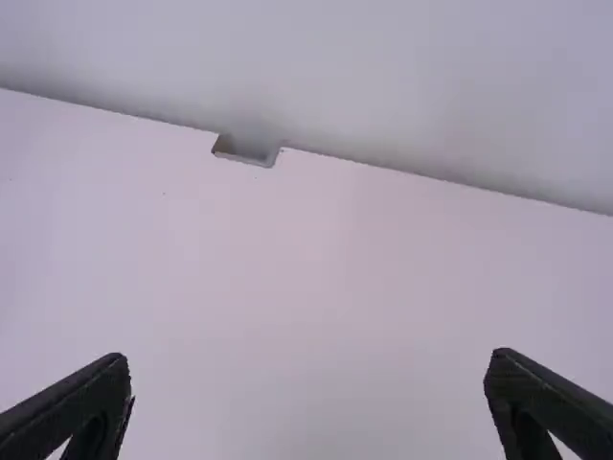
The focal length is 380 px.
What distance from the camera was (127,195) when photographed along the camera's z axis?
1.124ft

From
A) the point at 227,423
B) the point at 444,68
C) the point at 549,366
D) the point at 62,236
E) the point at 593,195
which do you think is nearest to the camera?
the point at 227,423

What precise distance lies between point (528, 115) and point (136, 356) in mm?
357

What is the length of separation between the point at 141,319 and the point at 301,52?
0.251 m

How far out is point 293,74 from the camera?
0.336 meters

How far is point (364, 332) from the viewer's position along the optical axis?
28.2cm

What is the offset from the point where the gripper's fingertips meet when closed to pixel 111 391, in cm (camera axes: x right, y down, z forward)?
(-4.6, 0.2, -0.8)

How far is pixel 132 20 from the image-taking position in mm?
336

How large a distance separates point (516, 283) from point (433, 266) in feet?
0.226

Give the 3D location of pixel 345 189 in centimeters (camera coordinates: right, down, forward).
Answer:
(3.5, -4.3, 35.5)

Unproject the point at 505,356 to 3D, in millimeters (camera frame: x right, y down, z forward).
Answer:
(46, 28, 86)

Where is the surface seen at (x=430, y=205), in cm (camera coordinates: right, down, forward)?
(11.4, -2.7, 34.8)

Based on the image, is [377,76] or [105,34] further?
[105,34]

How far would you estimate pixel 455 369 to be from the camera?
0.269 m

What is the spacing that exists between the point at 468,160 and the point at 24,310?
39.8 cm

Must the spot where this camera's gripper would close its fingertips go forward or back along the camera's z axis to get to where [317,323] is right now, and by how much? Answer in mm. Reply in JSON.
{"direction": "forward", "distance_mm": 189}

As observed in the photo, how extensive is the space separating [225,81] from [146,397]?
28.2 centimetres

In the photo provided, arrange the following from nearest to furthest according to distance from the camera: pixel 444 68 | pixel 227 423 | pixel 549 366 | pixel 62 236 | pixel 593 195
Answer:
pixel 227 423
pixel 549 366
pixel 444 68
pixel 62 236
pixel 593 195

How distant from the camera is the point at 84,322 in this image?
278mm

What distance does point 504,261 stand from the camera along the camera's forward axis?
0.318 meters

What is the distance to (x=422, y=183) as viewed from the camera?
1.185ft

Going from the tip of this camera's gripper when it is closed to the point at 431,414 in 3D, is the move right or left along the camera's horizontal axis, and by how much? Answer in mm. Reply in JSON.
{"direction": "right", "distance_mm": 83}

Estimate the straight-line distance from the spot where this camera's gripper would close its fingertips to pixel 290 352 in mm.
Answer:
184

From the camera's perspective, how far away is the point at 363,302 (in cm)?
29.4

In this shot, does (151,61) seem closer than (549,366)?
No

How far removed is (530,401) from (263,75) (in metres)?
0.335
